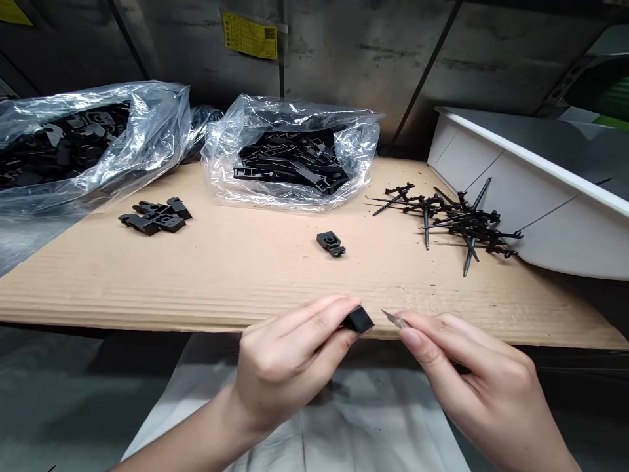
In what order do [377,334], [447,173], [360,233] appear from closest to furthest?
1. [377,334]
2. [360,233]
3. [447,173]

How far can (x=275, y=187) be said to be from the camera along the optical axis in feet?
0.888

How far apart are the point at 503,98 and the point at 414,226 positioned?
0.424m

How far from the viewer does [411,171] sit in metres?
0.408

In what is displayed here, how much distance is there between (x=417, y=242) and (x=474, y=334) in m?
0.145

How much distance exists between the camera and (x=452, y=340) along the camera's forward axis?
0.410ft

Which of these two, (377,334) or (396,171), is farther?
(396,171)

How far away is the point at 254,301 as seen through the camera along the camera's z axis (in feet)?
0.598

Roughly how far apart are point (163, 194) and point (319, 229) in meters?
0.216

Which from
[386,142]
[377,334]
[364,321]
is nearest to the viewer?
[364,321]

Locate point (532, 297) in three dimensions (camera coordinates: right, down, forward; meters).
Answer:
(0.227, 0.085, 0.214)

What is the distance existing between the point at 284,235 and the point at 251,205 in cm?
8.1

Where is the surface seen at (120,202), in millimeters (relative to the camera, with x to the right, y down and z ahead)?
(-234, -53, 254)

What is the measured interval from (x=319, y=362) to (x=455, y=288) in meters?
0.166

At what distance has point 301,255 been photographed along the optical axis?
0.226 metres

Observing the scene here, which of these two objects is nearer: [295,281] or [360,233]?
[295,281]

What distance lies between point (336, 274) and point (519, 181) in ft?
0.881

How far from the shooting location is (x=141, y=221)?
0.719 ft

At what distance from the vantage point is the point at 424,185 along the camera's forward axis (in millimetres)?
372

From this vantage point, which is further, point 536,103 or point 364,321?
point 536,103

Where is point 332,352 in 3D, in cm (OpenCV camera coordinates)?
(1.2, 10.0, 13.5)

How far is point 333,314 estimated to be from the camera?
135mm

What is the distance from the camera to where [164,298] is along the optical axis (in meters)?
0.178
